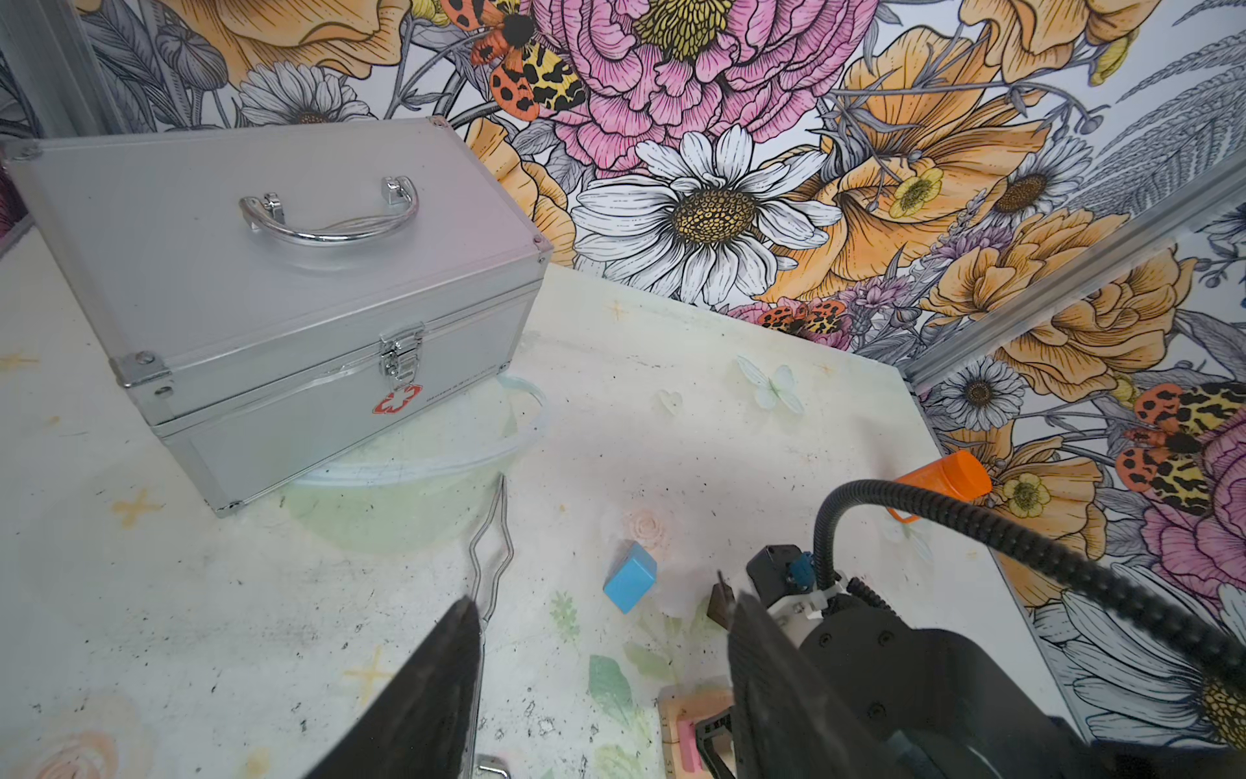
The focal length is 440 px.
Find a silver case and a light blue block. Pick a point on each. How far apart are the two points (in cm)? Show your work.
Silver case: pixel (253, 333), depth ≈ 21.7 cm
Light blue block: pixel (633, 577), depth ≈ 37.8 cm
Difference across the image ≈ 26.9 cm
Depth difference = 37.8 − 21.7 = 16.1 cm
Distance = √(difference across the image² + depth difference²) = √(26.9² + 16.1²) = 31.3 cm
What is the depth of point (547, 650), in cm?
34.0
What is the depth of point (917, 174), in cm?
52.8
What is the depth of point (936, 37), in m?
0.418
